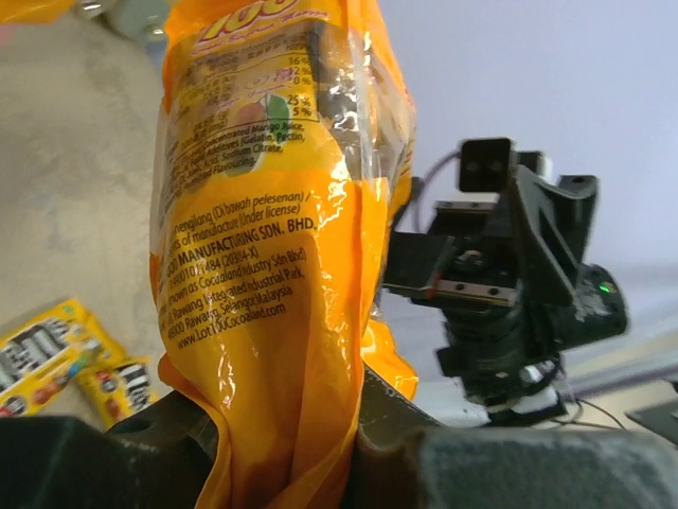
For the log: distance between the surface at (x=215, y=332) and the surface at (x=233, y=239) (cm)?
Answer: 1.8 centimeters
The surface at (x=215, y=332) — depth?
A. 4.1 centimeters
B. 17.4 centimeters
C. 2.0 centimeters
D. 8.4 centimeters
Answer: D. 8.4 centimeters
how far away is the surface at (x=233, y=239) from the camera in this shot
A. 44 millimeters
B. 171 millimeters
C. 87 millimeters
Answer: C. 87 millimeters
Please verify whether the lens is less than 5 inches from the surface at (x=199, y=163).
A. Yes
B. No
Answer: A. Yes
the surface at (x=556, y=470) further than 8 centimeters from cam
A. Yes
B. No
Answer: B. No
